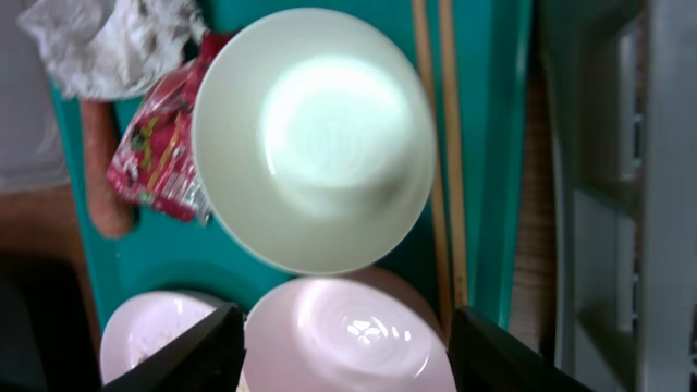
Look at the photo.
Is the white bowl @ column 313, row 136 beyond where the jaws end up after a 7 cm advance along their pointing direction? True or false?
true
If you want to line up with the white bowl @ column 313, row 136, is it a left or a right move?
Left.
